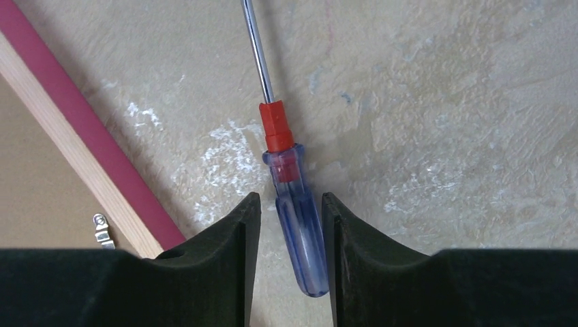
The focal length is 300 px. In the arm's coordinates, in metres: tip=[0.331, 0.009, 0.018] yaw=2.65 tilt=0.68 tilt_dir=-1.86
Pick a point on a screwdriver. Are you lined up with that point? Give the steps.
Screwdriver: at (283, 163)
Going straight down, the gripper lands at: (291, 198)
Error right in the picture ~ -0.002 m
Error up in the picture ~ 0.019 m
Picture right, in the arm's axes = (cos(yaw), sin(yaw)) = (cos(2.65), sin(2.65)) = (-0.882, 0.472)
Picture up, in the arm's axes = (-sin(yaw), cos(yaw)) = (-0.472, -0.882)
Move = error right * picture right + error up * picture up = -0.002 * (-0.882, 0.472) + 0.019 * (-0.472, -0.882) = (-0.007, -0.018) m
Target = tip + move = (0.331, 0.009) + (-0.007, -0.018) = (0.324, -0.009) m
Length of the move = sqrt((-0.007)**2 + (-0.018)**2) = 0.019 m
Lined up (within 0.02 m)? 0.019 < 0.02, so yes
